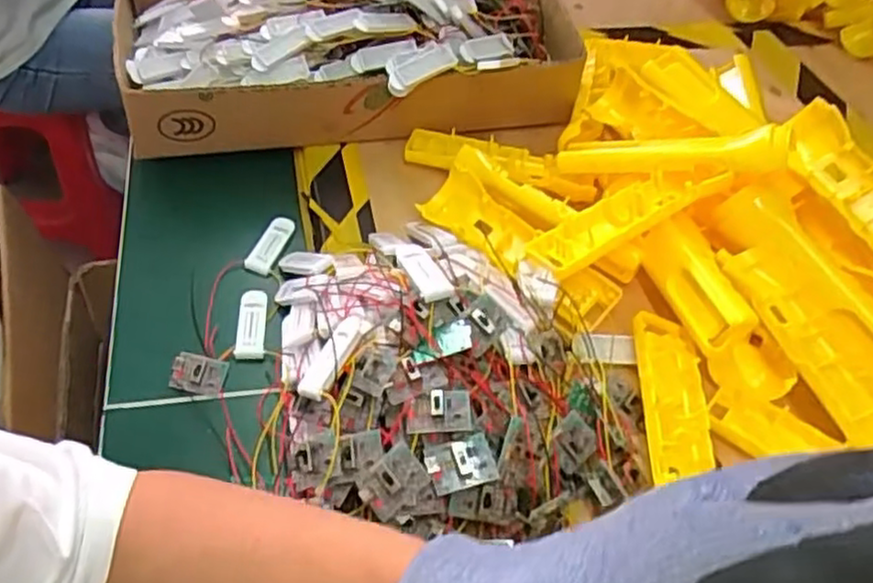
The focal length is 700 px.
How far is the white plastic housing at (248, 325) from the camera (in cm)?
52.7
